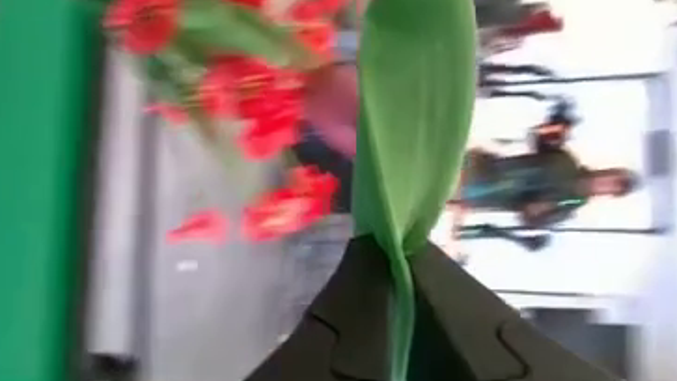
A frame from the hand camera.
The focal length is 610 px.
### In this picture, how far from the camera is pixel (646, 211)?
137.6 inches or so.

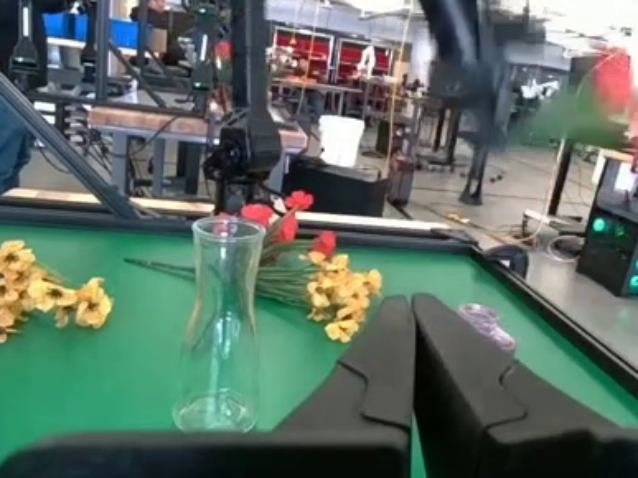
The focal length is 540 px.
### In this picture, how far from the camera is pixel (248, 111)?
27.9 inches or so.

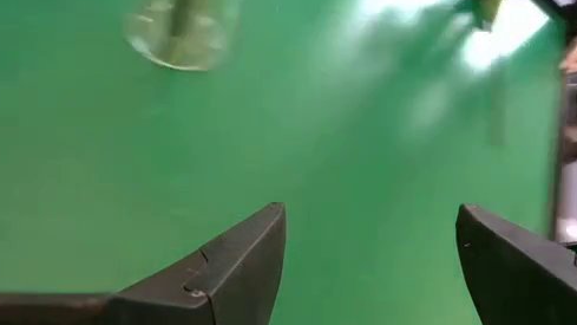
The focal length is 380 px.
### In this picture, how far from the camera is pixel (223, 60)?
10.8 inches or so.

